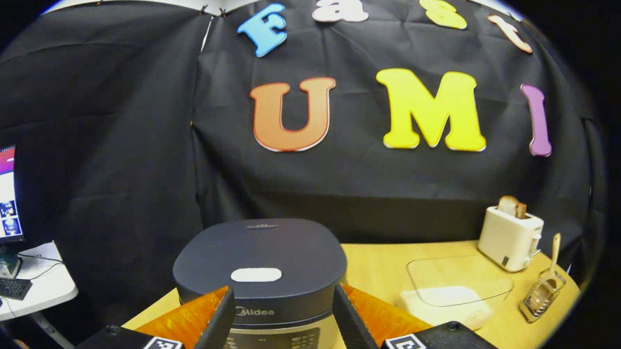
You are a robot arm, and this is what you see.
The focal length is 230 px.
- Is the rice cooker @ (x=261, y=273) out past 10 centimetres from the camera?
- Yes
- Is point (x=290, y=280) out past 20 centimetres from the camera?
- No
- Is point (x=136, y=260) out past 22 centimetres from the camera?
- Yes
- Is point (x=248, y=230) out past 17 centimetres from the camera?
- Yes
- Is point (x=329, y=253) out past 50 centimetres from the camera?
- No
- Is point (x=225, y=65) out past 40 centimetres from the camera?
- Yes
